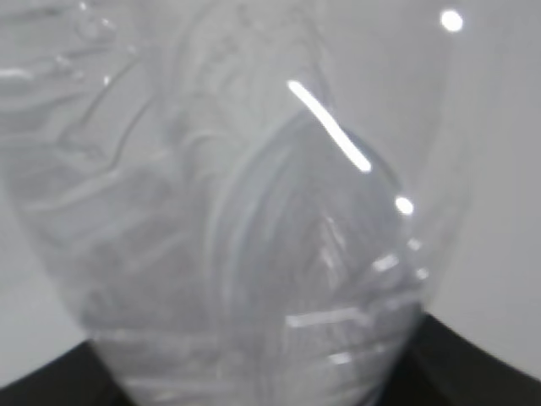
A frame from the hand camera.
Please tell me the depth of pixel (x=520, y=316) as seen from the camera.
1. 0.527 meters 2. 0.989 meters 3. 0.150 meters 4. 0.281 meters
4
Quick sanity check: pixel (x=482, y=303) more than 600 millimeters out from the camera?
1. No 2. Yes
1
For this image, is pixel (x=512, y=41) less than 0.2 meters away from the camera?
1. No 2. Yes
1
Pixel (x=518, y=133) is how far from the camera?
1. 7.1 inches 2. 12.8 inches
2
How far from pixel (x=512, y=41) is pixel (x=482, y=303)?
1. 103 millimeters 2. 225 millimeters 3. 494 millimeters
2
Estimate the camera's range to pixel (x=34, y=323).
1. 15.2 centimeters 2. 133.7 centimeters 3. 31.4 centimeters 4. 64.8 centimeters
3
